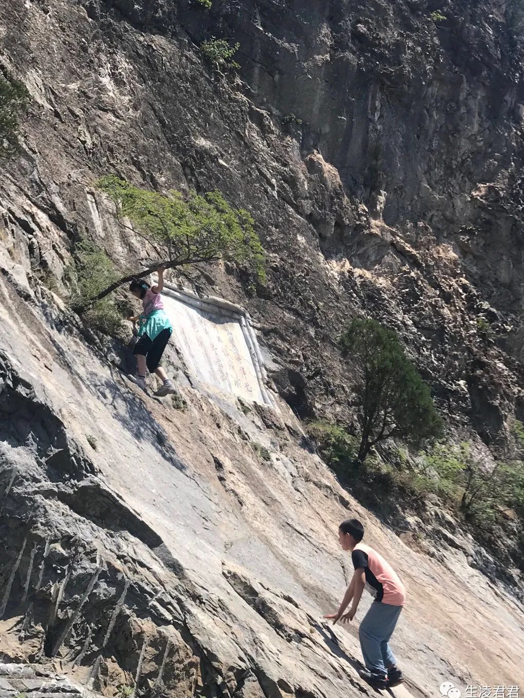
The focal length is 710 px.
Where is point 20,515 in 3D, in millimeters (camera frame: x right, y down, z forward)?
(-1637, 1128, 4820)

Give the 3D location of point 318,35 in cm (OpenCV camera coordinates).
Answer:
(170, -939, 2122)

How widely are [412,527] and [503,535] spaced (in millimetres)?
3299

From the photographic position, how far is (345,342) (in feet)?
49.7

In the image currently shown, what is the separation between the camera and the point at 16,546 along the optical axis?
470 centimetres

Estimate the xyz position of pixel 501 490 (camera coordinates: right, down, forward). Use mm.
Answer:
(5302, 3138, 15765)

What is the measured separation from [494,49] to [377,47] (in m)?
7.30

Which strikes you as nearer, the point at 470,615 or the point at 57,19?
the point at 470,615

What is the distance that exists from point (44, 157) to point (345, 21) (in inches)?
546

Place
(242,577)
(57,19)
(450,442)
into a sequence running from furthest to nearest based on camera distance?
(450,442), (57,19), (242,577)

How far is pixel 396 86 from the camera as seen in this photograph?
893 inches

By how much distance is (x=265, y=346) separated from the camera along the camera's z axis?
49.2 feet

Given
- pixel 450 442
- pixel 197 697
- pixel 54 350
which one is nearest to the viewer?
pixel 197 697

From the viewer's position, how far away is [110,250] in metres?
11.9

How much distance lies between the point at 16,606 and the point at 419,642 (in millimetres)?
5573

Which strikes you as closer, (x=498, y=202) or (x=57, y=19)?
(x=57, y=19)

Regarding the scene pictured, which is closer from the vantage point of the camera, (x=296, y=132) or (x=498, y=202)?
(x=296, y=132)

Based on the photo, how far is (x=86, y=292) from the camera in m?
9.52

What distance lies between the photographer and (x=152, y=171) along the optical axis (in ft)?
49.5

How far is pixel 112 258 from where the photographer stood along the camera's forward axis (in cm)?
1186

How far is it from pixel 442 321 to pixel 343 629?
15.3m

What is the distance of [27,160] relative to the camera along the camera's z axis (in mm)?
11238

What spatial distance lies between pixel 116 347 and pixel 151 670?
5.29 meters
